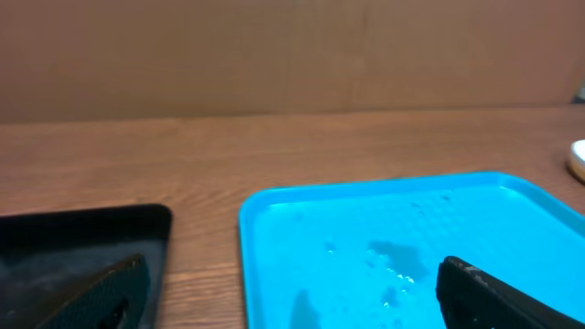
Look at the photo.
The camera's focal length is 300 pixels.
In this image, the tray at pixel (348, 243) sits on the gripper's right.
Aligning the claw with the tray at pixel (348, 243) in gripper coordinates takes 6 centimetres right and 14 centimetres down.
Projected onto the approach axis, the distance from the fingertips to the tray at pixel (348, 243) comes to 18 centimetres.
